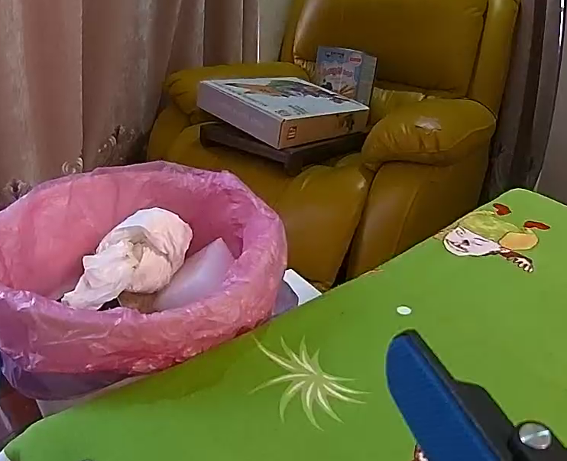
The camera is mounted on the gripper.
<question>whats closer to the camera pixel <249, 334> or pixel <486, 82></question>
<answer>pixel <249, 334></answer>
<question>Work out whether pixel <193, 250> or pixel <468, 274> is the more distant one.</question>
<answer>pixel <193, 250></answer>
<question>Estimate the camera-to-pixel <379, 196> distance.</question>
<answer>996 mm</answer>
